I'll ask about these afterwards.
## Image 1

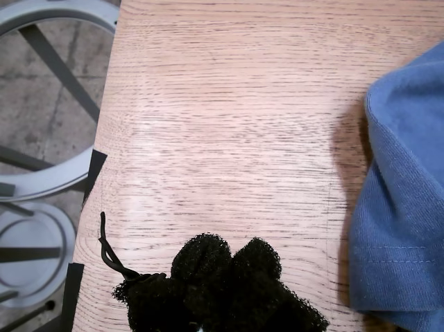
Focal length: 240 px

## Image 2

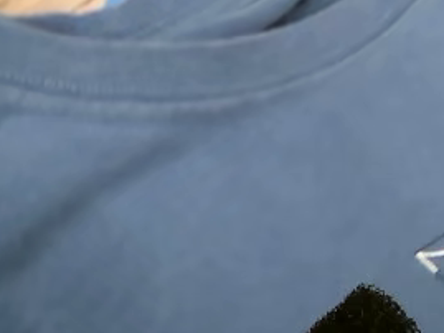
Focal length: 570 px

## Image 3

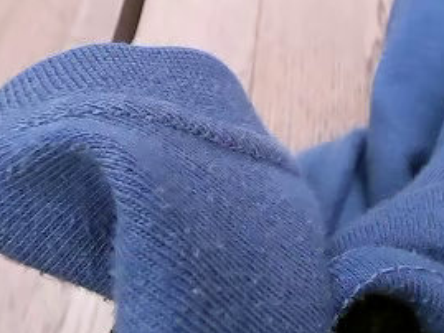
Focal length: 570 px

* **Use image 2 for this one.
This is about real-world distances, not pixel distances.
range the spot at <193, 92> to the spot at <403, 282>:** 0.08 m.
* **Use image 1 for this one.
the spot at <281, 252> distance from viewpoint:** 0.14 m.
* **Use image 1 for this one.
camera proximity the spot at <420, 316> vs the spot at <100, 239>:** The spot at <420, 316>.
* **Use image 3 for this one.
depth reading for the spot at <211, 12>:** 0.33 m.
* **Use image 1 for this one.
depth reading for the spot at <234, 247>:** 0.14 m.
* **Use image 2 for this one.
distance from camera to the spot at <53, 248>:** 0.15 m.
